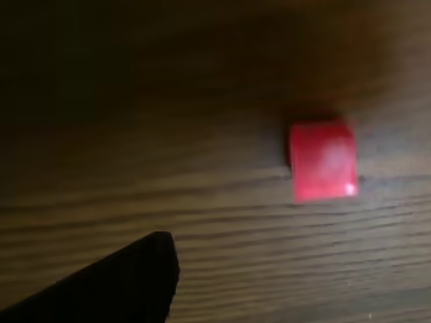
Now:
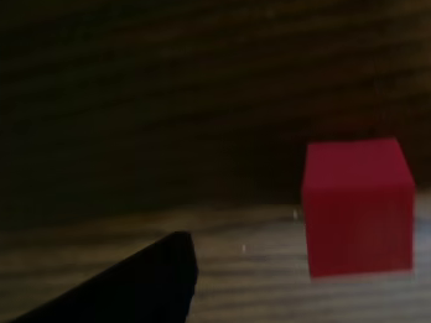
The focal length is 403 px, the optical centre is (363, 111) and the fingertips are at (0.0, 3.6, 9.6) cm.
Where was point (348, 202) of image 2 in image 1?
[317, 148]
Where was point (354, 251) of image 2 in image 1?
[322, 176]
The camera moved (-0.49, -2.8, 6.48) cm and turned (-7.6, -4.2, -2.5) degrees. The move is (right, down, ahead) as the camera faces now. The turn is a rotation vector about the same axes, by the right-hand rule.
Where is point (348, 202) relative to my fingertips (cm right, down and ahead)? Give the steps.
In image 1: (317, 148)
Lens distortion: small
With the camera's turn undone = (317, 148) rotated by (7.6, 4.2, 2.5) degrees = (346, 93)
Disparity in y = 93 - 202 = -109 px
Pixels from centre = 93 - 111 = -18 px
Depth = (focal length × move down - pixels from centre × move ahead) / disparity = (403 × (-2.8) - (-18) × 6.48) / (-109) = (-1128.4 - (-116.64)) / (-109) = -1011.76 / (-109) = 9.3 cm
Right of the camera = (x - centre x) × depth / focal length = (348 - 363) × 9.3 / 403 = -0.3 cm
Down from the camera = (y - centre y) × depth / focal length = (202 - 111) × 9.3 / 403 = 2.1 cm
From the fingertips = (right, down, depth) - fingertips = (-0.3, 2.1, 9.3) - (0.0, 3.6, 9.6) = (-0.3, -1.5, -0.3) cm
Is that point where the fingertips would close? maybe
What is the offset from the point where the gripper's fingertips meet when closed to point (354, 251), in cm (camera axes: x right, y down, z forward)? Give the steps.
In image 1: (322, 176)
Lens distortion: small
With the camera's turn undone = (322, 176) rotated by (7.6, 4.2, 2.5) degrees = (350, 121)
Disparity in y = 121 - 251 = -130 px
Pixels from centre = 121 - 111 = 10 px
Depth = (focal length × move down - pixels from centre × move ahead) / disparity = (403 × (-2.8) - 10 × 6.48) / (-130) = (-1128.4 - 64.8) / (-130) = -1193.2 / (-130) = 9.2 cm
Right of the camera = (x - centre x) × depth / focal length = (354 - 363) × 9.2 / 403 = -0.2 cm
Down from the camera = (y - centre y) × depth / focal length = (251 - 111) × 9.2 / 403 = 3.2 cm
From the fingertips = (right, down, depth) - fingertips = (-0.2, 3.2, 9.2) - (0.0, 3.6, 9.6) = (-0.2, -0.4, -0.4) cm
Is that point where the fingertips would close? yes
